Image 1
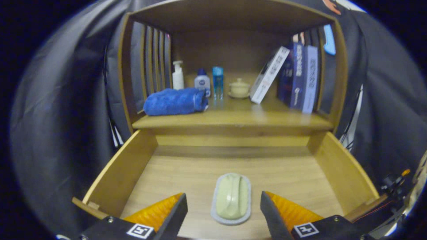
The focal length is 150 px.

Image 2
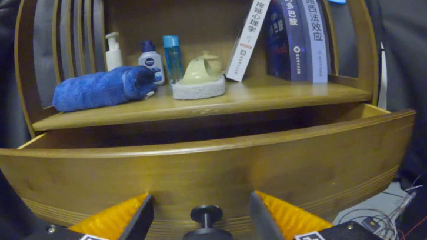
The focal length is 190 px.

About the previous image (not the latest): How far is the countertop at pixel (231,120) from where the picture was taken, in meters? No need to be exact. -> 0.33
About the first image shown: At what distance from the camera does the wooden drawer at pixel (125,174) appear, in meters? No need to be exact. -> 0.25
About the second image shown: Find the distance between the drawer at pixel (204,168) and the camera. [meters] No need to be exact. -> 0.13
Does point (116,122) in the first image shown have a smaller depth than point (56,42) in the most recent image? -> No
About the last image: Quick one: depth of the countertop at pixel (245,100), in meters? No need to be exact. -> 0.22
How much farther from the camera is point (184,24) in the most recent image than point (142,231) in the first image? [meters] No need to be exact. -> 0.43
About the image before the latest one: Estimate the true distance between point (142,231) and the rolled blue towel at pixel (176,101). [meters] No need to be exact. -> 0.33
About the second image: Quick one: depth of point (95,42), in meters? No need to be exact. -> 0.41
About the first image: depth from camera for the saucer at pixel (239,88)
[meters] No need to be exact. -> 0.52
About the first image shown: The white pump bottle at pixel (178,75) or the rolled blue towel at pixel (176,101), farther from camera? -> white pump bottle
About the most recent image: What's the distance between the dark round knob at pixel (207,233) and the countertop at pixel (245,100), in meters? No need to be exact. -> 0.16
